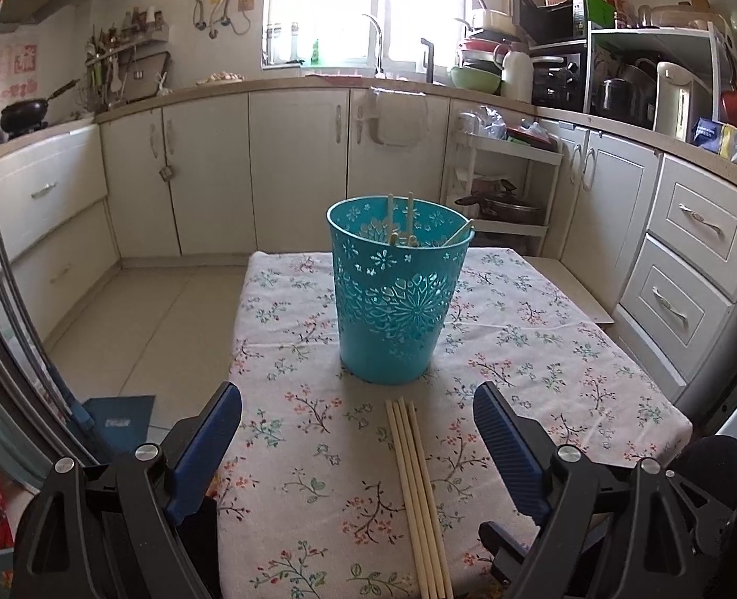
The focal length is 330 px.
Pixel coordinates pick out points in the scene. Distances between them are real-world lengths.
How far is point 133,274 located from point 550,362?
5.258 feet

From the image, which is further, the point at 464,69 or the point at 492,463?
the point at 464,69

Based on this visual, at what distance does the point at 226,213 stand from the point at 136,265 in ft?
1.880

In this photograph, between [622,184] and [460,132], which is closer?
[622,184]

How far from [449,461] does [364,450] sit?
0.073 meters

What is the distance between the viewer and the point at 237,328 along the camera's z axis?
1.216 feet

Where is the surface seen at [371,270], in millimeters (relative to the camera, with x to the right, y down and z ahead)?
(2, -22, 246)

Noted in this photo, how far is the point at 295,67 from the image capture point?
1.326 meters

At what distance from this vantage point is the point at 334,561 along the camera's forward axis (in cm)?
16.8

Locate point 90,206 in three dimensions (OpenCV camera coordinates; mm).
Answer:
(-1161, -389, 947)

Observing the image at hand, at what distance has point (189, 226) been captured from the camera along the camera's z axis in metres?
1.204

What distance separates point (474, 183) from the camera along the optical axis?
3.431 ft

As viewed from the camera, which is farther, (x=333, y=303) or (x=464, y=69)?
(x=464, y=69)

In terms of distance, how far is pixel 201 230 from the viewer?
1222 millimetres

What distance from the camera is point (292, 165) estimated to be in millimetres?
1114

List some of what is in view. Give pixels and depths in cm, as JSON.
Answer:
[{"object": "floral tablecloth", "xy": [304, 462], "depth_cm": 23.9}, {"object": "teal bucket", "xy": [395, 303], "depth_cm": 25.8}]

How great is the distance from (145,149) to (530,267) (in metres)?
1.376

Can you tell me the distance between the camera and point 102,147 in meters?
0.921
